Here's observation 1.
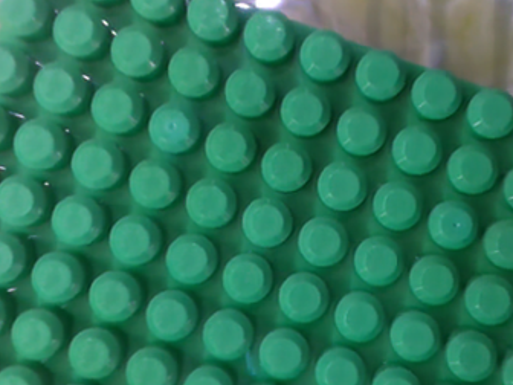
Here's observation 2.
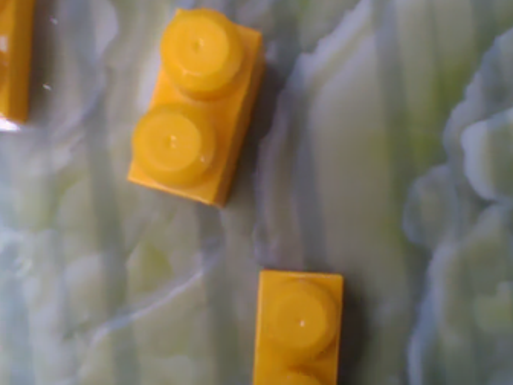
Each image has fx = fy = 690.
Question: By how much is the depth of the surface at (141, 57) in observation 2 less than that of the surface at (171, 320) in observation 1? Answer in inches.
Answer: 3.4 inches

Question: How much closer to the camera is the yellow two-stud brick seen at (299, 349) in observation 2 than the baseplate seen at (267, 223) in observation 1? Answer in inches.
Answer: 5.4 inches

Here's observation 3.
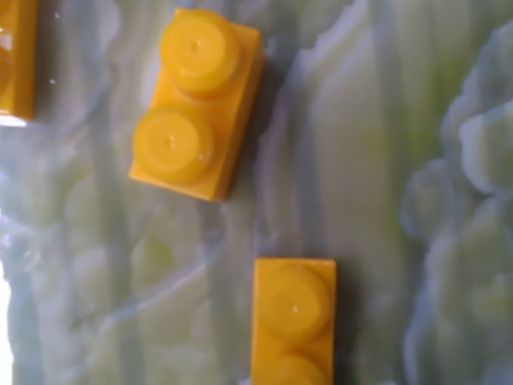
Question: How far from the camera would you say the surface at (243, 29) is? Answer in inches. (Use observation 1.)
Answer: about 14.9 inches

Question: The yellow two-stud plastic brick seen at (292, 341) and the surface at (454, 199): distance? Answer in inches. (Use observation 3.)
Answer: about 3.6 inches

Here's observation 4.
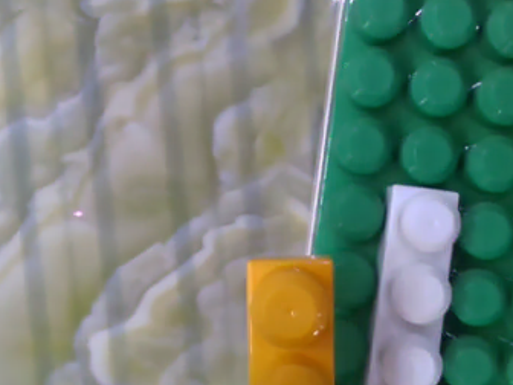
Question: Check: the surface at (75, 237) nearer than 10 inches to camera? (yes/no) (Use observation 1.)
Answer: no

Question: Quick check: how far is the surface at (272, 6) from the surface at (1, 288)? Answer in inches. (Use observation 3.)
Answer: about 6.2 inches

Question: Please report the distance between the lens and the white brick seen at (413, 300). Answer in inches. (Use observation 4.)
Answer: about 11.6 inches

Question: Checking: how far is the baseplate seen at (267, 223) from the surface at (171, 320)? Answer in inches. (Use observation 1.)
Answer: about 2.8 inches

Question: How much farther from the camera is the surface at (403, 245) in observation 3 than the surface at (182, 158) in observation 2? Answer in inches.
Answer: 2.3 inches

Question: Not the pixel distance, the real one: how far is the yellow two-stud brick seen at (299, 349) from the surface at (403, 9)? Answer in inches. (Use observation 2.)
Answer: about 5.6 inches

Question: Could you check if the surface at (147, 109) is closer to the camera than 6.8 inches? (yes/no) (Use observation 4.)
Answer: no

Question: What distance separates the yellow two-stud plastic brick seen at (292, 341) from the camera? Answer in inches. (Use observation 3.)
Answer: about 9.4 inches

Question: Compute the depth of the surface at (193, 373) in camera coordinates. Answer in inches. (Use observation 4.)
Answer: about 14.8 inches

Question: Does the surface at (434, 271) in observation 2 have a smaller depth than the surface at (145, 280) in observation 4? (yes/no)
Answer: yes

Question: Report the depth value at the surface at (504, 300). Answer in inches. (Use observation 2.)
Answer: about 10.5 inches

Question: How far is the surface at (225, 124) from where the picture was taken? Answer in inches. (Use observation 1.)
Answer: about 14.7 inches

